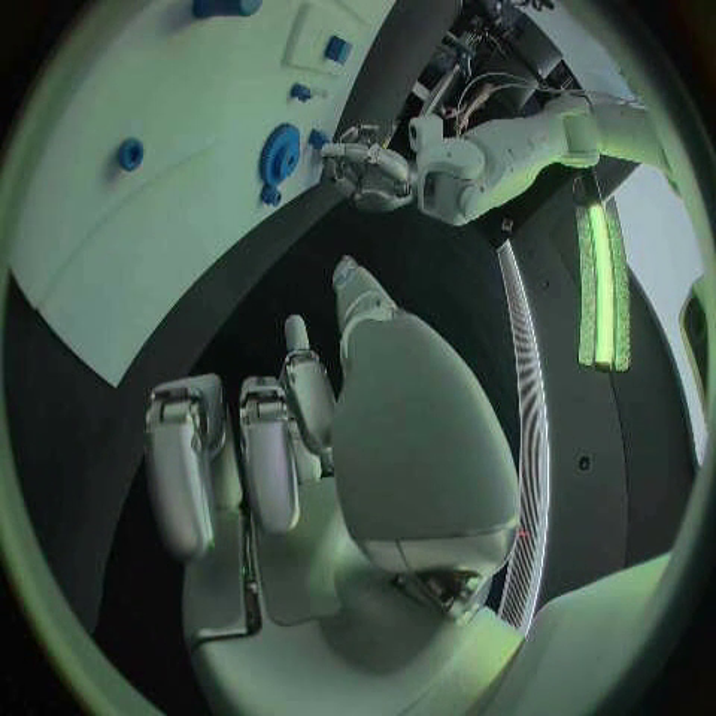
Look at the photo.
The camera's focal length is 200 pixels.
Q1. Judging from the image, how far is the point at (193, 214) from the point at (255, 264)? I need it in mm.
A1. 184 millimetres

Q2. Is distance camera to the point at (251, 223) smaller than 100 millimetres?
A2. nope

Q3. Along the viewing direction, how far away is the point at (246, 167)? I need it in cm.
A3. 14.8 centimetres

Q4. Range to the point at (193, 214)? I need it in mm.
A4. 120 millimetres

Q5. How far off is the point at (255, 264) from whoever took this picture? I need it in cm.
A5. 30.0 centimetres

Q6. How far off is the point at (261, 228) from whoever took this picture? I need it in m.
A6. 0.255 metres

